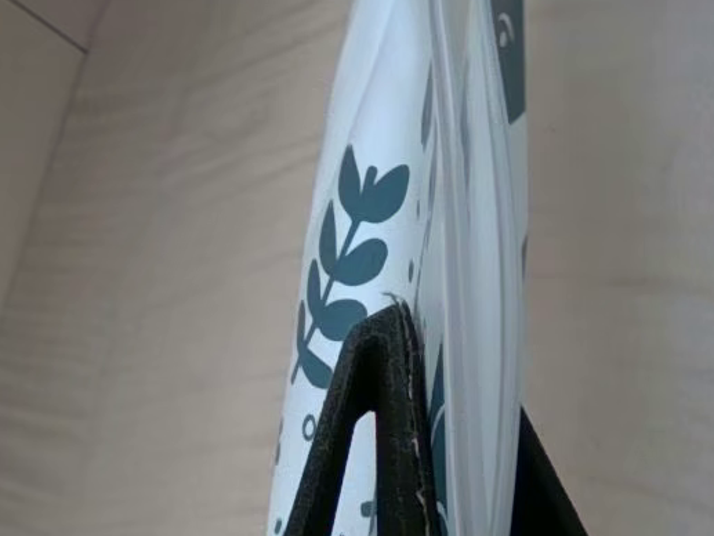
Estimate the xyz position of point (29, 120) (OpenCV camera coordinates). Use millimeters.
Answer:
(-171, -76, 480)

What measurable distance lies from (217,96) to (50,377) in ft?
0.472

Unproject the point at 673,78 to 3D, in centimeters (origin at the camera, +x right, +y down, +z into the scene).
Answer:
(8.9, -5.3, 26.4)

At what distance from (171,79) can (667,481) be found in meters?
0.309

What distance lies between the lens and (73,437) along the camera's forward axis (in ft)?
1.194

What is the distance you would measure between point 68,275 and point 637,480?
29.1cm

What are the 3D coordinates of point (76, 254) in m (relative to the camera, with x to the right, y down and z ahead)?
(-0.130, -0.006, 0.423)

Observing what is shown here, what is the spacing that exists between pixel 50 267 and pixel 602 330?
289 millimetres

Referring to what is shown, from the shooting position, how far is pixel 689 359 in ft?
0.736

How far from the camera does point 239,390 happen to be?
31.5 cm

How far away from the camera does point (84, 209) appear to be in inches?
17.19

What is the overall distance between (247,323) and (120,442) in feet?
0.237

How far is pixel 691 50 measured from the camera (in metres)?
0.265

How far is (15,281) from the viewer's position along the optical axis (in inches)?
17.78

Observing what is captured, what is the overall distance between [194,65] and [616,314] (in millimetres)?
259

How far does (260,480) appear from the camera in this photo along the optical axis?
0.957 feet

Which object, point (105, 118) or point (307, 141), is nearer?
point (307, 141)

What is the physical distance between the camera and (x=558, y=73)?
0.954 ft

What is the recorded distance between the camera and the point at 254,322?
12.78 inches
